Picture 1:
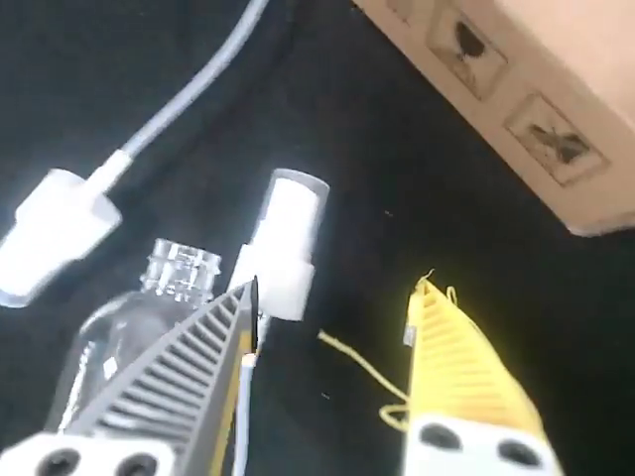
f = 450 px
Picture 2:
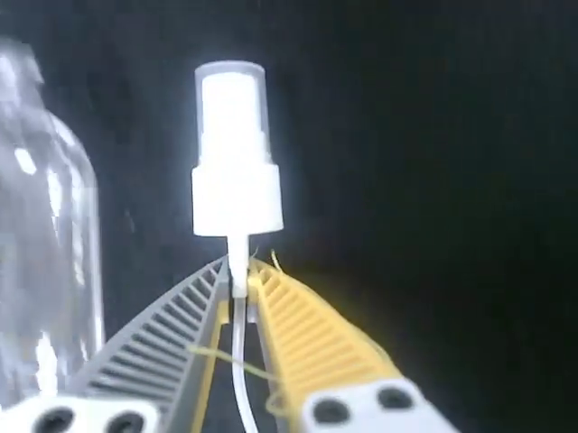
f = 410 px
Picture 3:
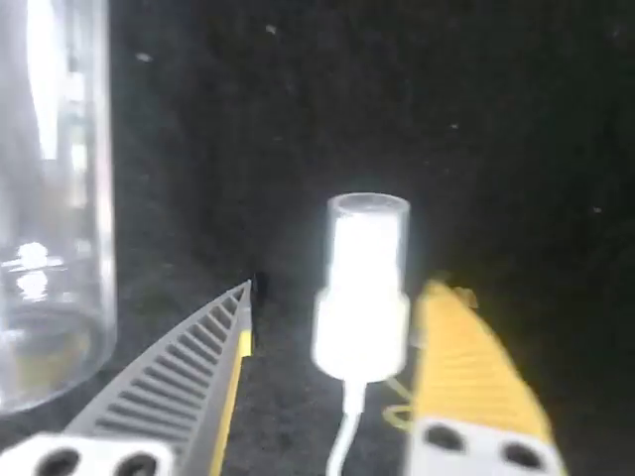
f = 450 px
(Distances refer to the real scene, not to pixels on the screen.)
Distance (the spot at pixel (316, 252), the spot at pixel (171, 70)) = 5.5 cm
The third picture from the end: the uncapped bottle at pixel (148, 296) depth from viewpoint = 14.2 cm
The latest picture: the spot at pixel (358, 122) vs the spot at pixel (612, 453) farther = the spot at pixel (612, 453)
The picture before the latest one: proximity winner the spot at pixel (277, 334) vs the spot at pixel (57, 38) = the spot at pixel (277, 334)
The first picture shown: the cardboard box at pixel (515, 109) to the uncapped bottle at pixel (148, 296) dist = 12.2 cm
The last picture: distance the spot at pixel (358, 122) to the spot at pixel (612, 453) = 13.1 cm
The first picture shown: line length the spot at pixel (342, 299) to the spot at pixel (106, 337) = 7.6 cm
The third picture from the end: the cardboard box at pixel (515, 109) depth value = 12.7 cm
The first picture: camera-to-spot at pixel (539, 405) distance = 13.7 cm
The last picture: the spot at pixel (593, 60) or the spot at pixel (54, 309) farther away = the spot at pixel (54, 309)
